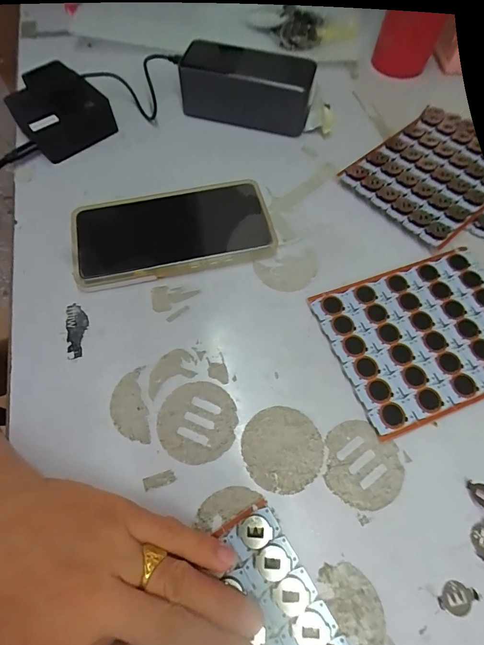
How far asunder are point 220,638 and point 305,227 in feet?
0.961

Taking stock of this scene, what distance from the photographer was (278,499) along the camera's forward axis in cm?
22.3

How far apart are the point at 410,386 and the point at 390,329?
0.046 m

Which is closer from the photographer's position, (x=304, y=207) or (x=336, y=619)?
(x=336, y=619)

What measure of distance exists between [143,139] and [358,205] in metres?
0.236

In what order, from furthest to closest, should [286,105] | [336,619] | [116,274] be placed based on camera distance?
1. [286,105]
2. [116,274]
3. [336,619]

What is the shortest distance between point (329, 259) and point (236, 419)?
15.6cm

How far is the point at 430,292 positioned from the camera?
28.8 cm

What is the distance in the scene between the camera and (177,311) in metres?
0.280

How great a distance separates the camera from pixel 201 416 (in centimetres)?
24.4

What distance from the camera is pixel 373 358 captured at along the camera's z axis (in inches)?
10.24

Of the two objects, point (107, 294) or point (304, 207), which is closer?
point (107, 294)

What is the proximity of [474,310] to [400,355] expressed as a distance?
7.9cm

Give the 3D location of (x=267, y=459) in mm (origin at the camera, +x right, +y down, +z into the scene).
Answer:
(17, 91, 232)

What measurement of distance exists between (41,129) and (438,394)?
41.6 cm

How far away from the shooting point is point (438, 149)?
1.167ft

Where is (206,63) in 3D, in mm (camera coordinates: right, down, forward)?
(-37, -273, 369)

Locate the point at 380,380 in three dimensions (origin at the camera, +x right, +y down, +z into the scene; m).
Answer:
(0.100, 0.042, 0.252)

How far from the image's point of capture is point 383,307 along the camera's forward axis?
0.280 m

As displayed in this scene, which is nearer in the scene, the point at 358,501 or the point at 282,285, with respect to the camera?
the point at 358,501

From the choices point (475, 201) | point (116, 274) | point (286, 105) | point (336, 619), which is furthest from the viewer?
point (286, 105)

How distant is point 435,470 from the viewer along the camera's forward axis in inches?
9.16

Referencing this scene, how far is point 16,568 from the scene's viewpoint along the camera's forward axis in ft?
0.523
